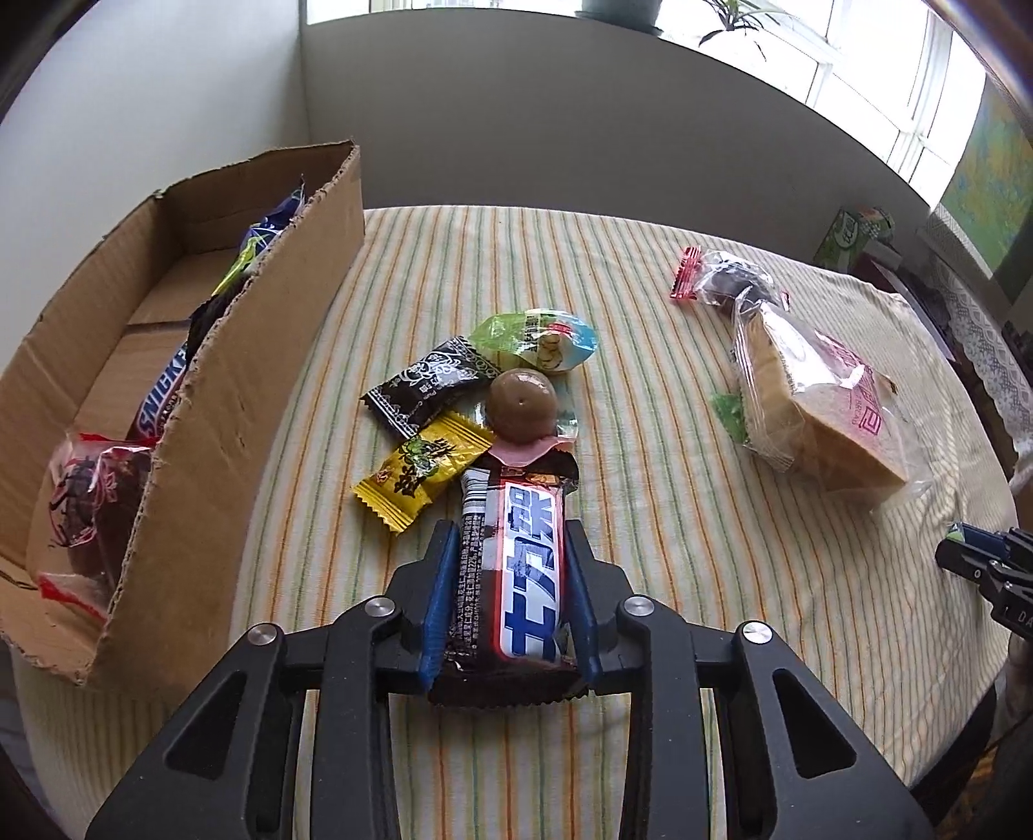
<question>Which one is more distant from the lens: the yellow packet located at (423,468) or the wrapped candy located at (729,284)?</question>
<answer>wrapped candy</answer>
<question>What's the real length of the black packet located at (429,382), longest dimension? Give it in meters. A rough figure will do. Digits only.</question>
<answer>0.05</answer>
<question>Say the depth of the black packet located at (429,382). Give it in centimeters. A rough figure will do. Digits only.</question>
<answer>14</answer>
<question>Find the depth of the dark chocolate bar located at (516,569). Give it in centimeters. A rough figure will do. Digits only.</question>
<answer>9</answer>
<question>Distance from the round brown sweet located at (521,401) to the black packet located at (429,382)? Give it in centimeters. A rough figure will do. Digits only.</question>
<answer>4</answer>
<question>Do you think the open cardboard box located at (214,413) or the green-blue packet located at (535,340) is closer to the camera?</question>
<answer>open cardboard box</answer>
